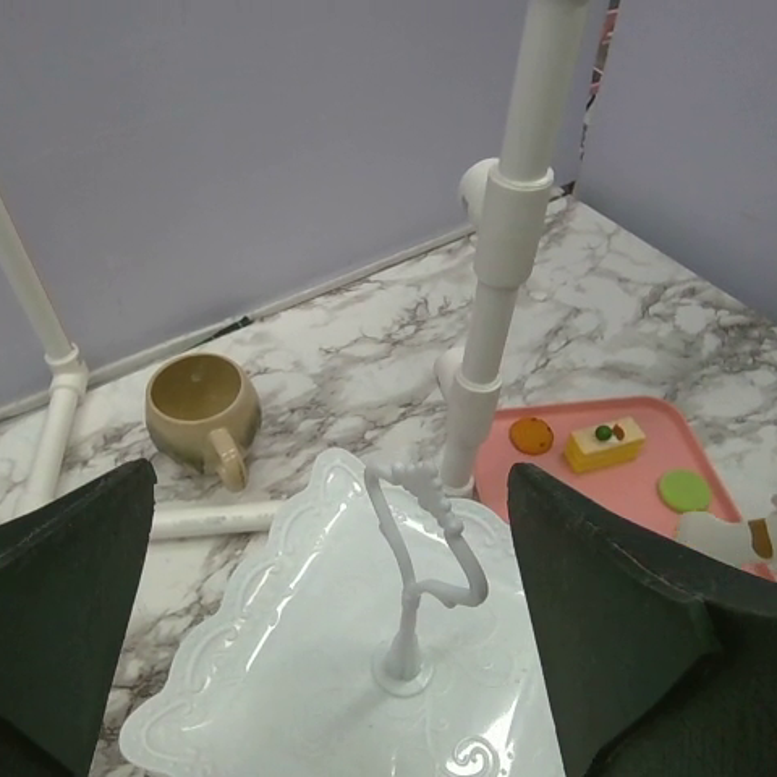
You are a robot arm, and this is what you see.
Q: Determine the 3D coordinates of the yellow cake slice in the camera frame, defined as x right, y down, z forward, and express them in m.
A: 0.226, 0.043, 0.570
